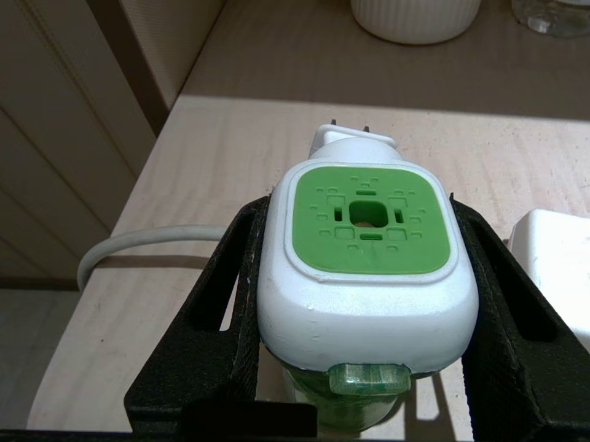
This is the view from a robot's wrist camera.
### Find the real distance, not the image one, between the point at (390, 317) and the point at (545, 401).
roughly 1.2 in

### Of the point at (166, 291) and the point at (390, 317), which lies nearer to the camera?
the point at (390, 317)

### Camera-wise, the point at (61, 206) or the point at (488, 237), which is closer?
the point at (488, 237)

### Seen from the camera, which is farther off, the point at (545, 401) or the point at (350, 29)?
the point at (350, 29)

